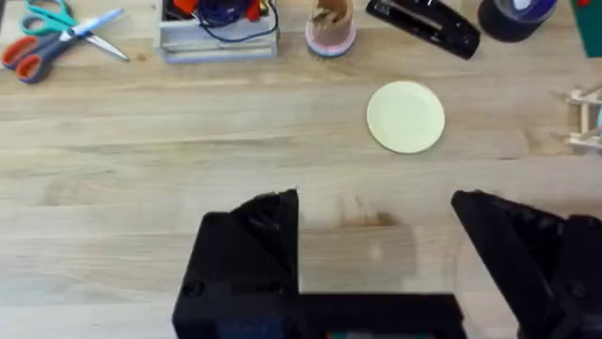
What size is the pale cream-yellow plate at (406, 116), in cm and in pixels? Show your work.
Physical span ≈ 11.4 cm
Edge pixels: (367, 117), (444, 117)
Apparent span = 444 − 367 = 77 px
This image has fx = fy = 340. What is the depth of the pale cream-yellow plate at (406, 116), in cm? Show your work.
Distance from the camera = focal length × physical span ÷ apparent span = 340 × 11.4 ÷ 77 = 50.3 cm
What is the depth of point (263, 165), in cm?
50.9
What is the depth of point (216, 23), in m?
0.52
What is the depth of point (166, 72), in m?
0.55
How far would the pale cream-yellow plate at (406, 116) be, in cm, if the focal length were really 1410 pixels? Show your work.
Distance from the camera = focal length × physical span ÷ apparent span = 1410 × 11.4 ÷ 77 = 208.8 cm
